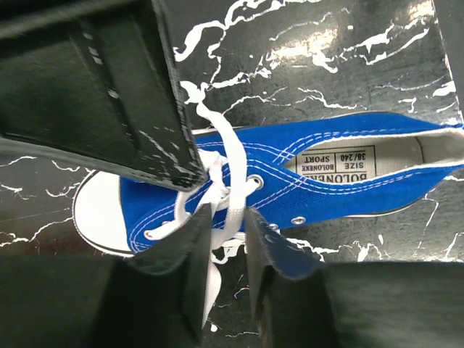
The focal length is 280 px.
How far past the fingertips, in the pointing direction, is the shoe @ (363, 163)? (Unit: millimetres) 42
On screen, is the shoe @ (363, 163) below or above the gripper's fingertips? above
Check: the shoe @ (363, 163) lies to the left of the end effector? no
